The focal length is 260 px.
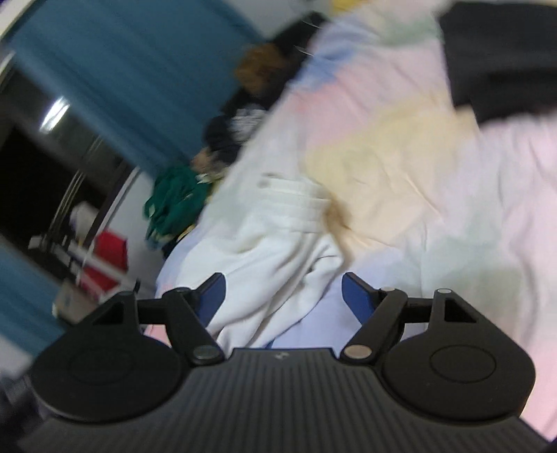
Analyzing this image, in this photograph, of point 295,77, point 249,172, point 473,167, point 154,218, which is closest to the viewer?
point 473,167

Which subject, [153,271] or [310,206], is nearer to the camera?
[310,206]

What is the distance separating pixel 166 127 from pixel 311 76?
1.253m

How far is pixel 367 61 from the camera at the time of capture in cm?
53.1

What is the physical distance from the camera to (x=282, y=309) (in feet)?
1.054

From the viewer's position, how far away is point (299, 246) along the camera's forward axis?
28.3 cm

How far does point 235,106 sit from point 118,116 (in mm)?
820

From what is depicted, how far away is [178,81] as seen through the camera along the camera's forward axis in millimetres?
1524

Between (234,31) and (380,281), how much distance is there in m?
2.110

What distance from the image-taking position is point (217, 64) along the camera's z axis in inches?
64.17

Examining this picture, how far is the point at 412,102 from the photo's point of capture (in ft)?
1.209

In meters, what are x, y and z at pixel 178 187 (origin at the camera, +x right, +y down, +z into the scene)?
(-0.600, -0.176, 1.386)

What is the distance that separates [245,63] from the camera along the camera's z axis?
149.8 cm

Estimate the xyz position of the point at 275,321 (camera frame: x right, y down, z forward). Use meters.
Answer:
(-0.010, 0.134, 0.321)

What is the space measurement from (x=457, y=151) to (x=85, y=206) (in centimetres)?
258.7

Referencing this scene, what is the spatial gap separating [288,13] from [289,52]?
316 mm

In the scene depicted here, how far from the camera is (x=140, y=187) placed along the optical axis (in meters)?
1.632

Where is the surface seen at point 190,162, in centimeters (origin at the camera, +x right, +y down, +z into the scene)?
(-64.3, -38.6, 168.9)

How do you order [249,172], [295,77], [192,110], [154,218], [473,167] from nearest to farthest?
1. [473,167]
2. [249,172]
3. [295,77]
4. [154,218]
5. [192,110]

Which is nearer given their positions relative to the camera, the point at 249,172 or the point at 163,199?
the point at 249,172

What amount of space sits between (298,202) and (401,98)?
0.295 metres

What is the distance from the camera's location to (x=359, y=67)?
54.0cm

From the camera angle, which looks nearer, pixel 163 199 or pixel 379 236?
pixel 379 236
